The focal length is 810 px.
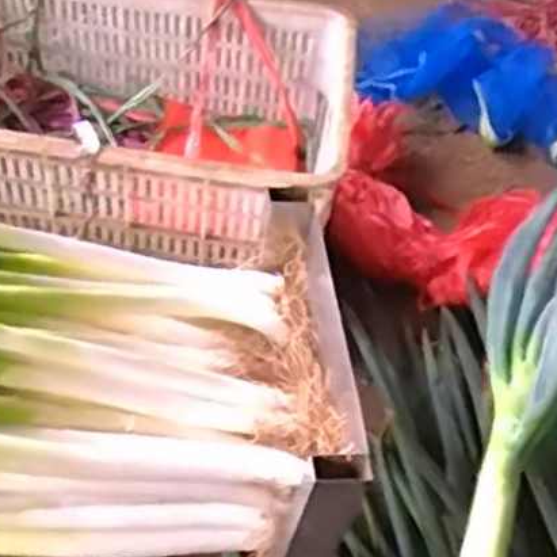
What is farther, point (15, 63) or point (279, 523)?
point (15, 63)

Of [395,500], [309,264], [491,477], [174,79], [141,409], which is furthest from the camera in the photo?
[174,79]

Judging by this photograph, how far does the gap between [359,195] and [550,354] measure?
1.960 feet

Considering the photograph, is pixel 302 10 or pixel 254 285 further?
pixel 302 10

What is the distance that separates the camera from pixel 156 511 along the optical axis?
0.621m

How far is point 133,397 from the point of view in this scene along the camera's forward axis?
0.613m

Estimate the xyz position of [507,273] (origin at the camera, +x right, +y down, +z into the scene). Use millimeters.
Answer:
(198, -4, 723)

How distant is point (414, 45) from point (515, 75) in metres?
0.196

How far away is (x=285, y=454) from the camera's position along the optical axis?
595 millimetres

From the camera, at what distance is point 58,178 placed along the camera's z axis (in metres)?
0.823

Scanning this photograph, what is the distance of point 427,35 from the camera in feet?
4.937

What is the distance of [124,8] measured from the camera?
1.002 meters

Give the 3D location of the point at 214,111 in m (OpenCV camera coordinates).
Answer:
(-0.089, -0.229, 1.118)

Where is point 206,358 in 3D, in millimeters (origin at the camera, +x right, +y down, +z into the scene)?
(-63, 70, 705)

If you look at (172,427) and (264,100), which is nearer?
(172,427)

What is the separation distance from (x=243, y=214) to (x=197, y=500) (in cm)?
32.9

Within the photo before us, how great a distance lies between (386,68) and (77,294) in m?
0.953

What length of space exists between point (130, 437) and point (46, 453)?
0.220ft

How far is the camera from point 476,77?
140.4cm

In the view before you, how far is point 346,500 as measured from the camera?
21.58 inches

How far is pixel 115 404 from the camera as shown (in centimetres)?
60.7

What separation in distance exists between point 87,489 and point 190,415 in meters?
0.098

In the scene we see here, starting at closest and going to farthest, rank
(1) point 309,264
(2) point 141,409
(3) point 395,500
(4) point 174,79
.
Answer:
(2) point 141,409
(1) point 309,264
(3) point 395,500
(4) point 174,79
